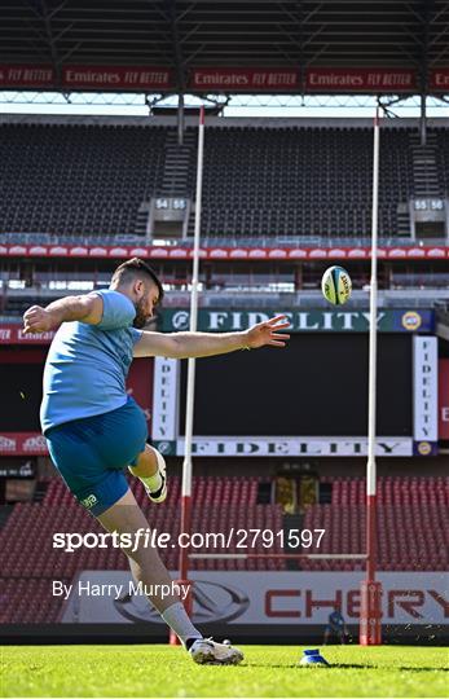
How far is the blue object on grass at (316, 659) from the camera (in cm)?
704.7
